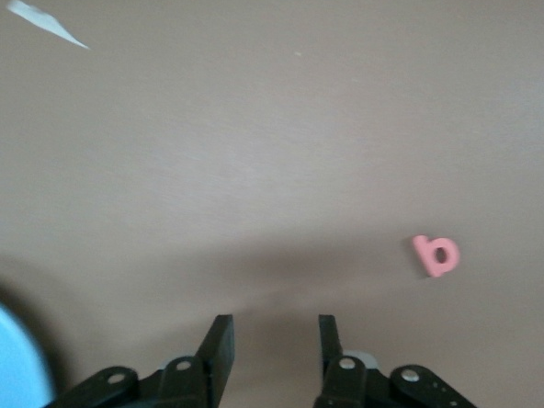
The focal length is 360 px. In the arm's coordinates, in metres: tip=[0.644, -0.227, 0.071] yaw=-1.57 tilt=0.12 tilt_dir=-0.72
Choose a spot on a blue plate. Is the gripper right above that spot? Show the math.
Blue plate: pixel (25, 379)
Going straight down, the gripper lands at: (272, 289)
Offset right in the image: about -0.155 m
Offset up in the image: about -0.046 m
Image right, in the arm's axes = (cos(yaw), sin(yaw)) = (cos(-1.57), sin(-1.57)) = (0.001, -1.000)
Image up, in the arm's axes = (-sin(yaw), cos(yaw)) = (1.000, 0.001)
Move = offset right * image right + offset up * image up = -0.155 * (0.001, -1.000) + (-0.046) * (1.000, 0.001) = (-0.046, 0.155) m
New position = tip + move = (0.644, -0.227) + (-0.046, 0.155) = (0.598, -0.072) m
Distance to move = sqrt((-0.046)^2 + 0.155^2) = 0.162 m
Lined up (within 0.02 m)? 0.162 >= 0.02, so no
